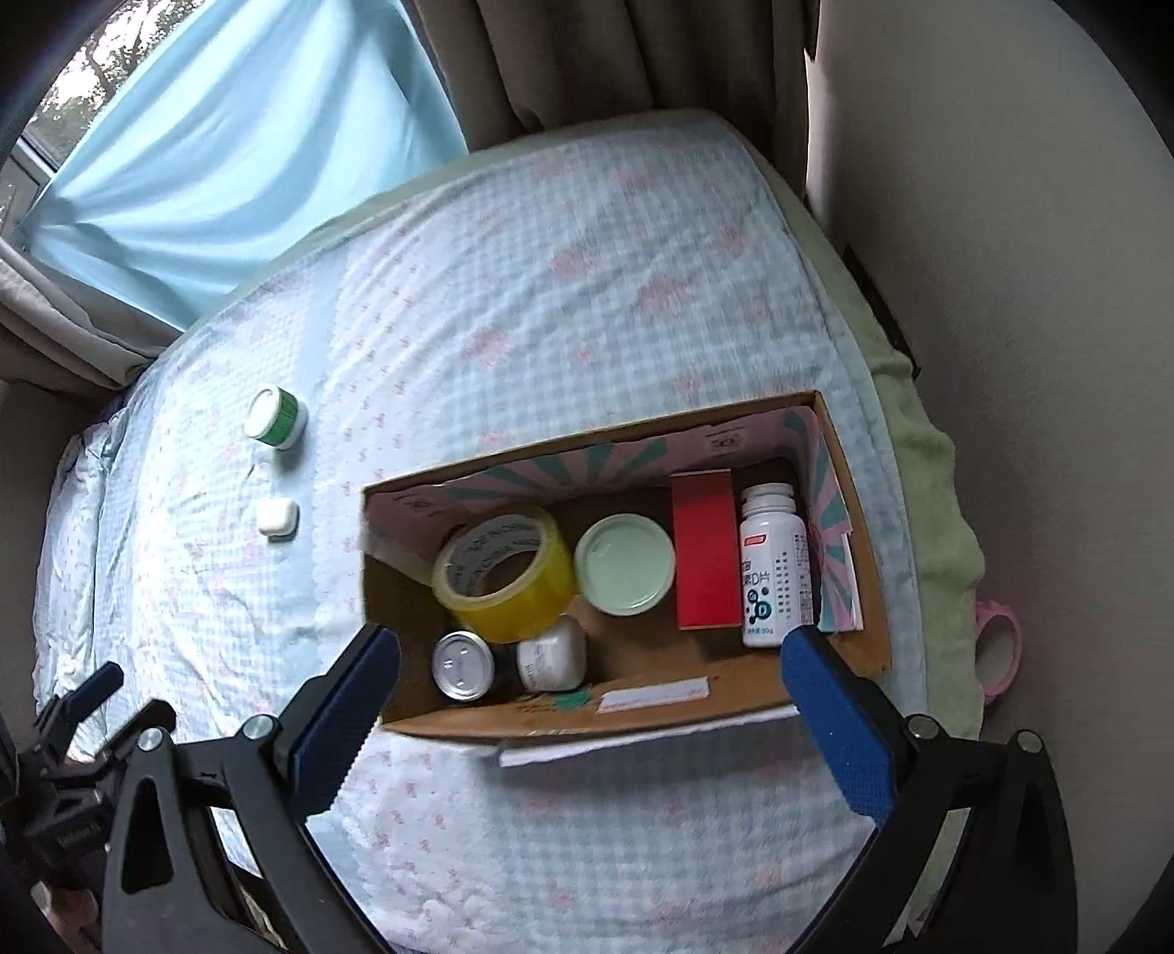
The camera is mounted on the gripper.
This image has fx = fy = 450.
[INFO] estimated width of the round lid at (624,563): 7 centimetres.
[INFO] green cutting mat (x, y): Not found.
[INFO] pill bottle position in the image: (770,566)
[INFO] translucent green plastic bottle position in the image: Not in this picture.
